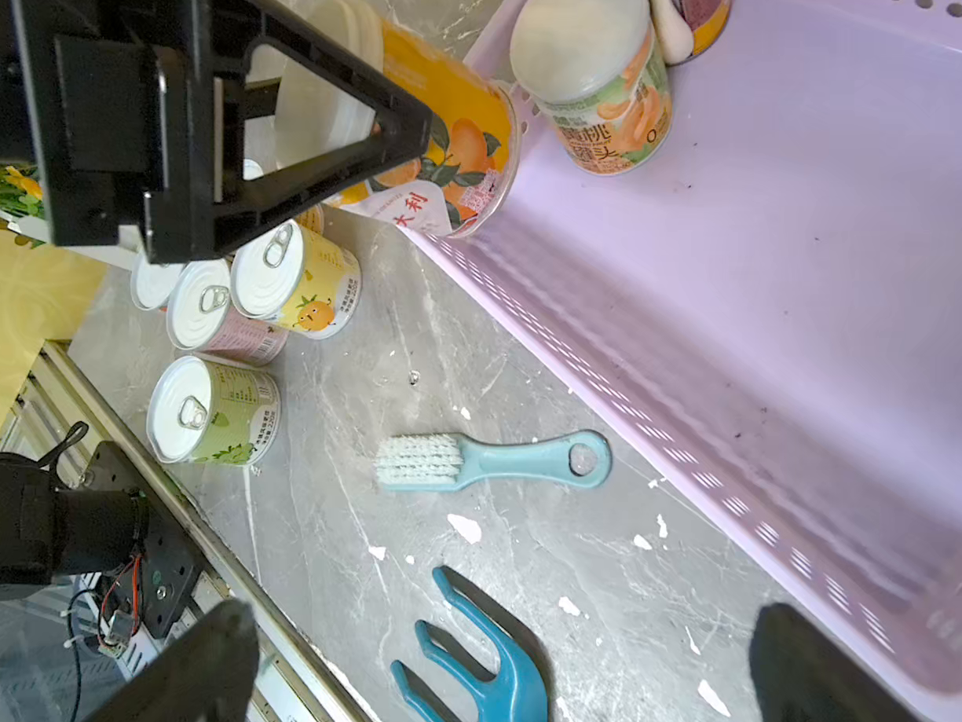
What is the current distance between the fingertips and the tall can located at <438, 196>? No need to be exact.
~15 centimeters

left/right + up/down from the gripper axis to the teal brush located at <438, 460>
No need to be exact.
left 4 centimeters and down 14 centimeters

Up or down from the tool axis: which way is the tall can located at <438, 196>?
up

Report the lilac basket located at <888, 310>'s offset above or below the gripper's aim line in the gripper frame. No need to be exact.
down 2 centimeters

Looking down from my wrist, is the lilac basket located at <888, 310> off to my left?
no

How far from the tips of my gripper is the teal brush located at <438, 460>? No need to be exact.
~25 centimeters

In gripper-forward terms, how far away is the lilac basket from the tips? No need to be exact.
~17 centimeters

